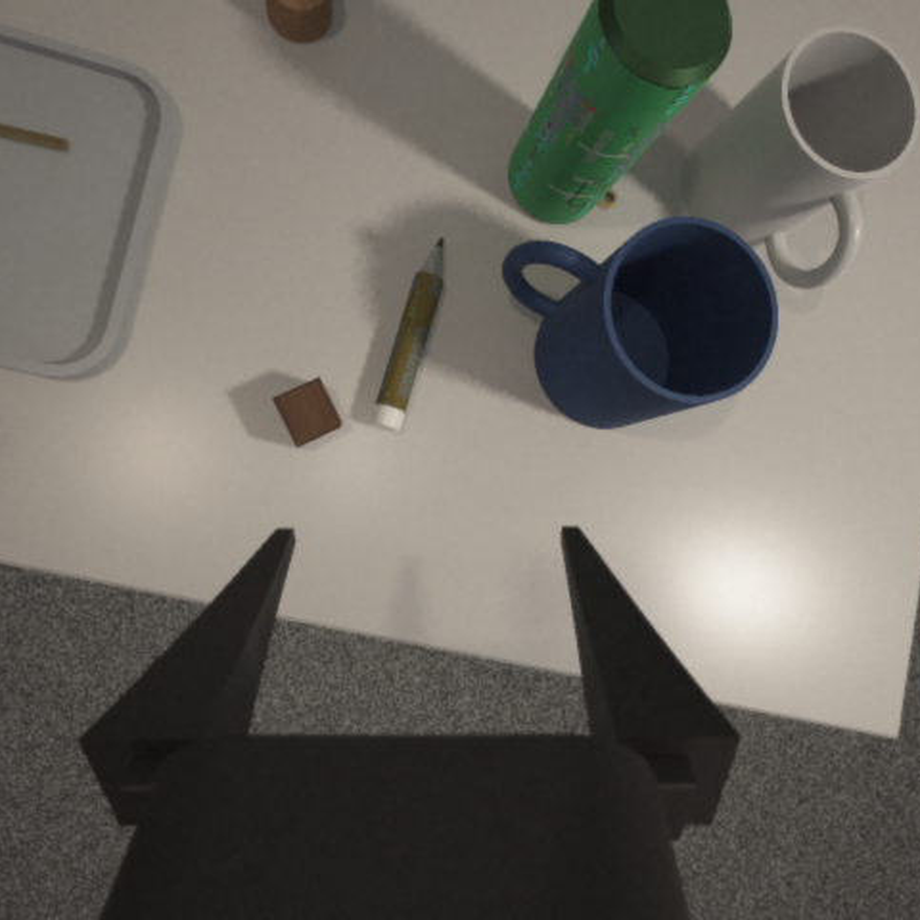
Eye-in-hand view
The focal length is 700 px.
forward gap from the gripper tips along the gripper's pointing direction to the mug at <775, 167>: 21 cm
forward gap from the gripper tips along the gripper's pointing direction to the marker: 18 cm
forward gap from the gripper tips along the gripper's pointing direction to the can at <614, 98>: 16 cm
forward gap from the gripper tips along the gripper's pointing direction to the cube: 14 cm
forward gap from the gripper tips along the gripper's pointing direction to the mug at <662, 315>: 21 cm
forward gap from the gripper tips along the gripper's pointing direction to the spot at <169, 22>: 27 cm
